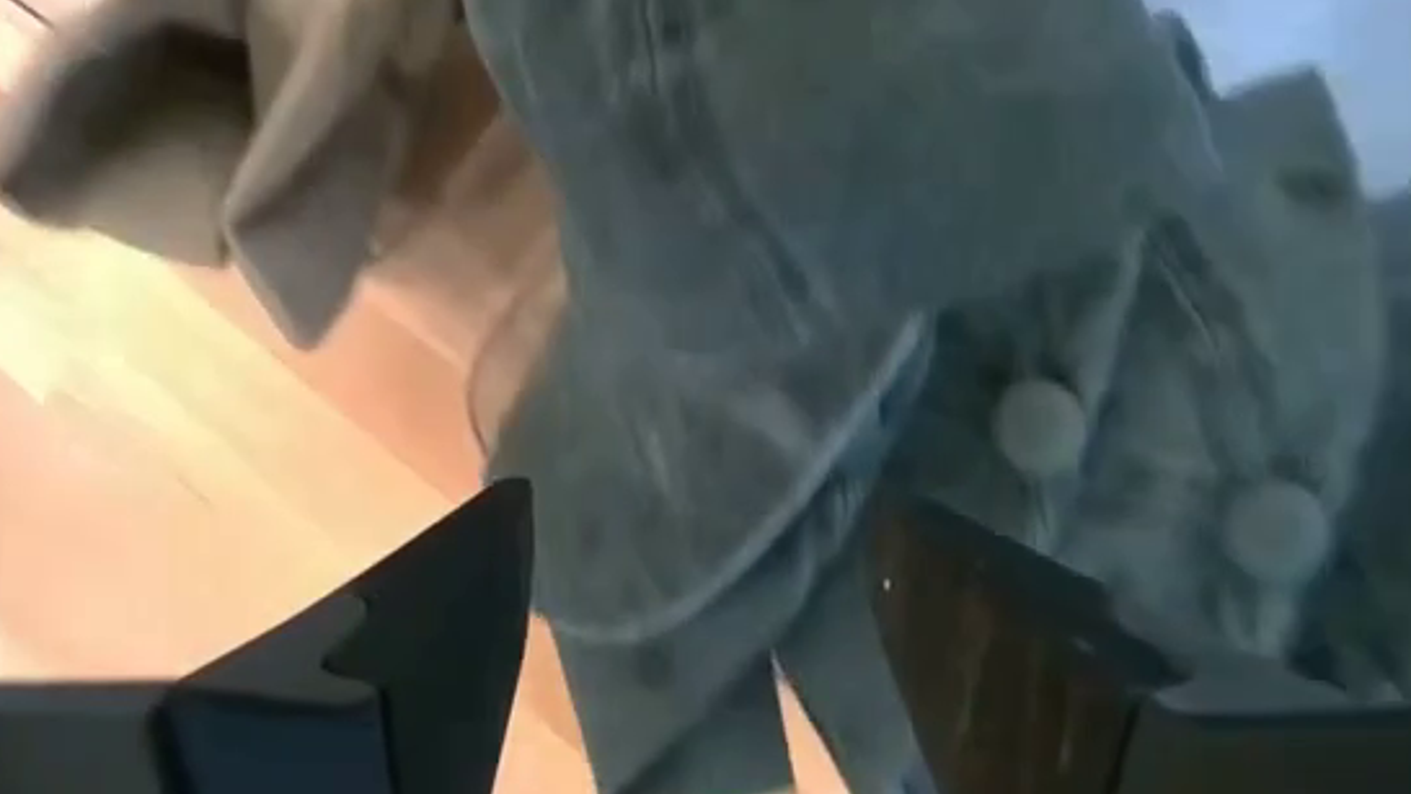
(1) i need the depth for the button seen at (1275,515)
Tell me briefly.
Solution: It's roughly 0.152 m from the lens.
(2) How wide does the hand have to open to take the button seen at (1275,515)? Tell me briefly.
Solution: 0.018 m wide.
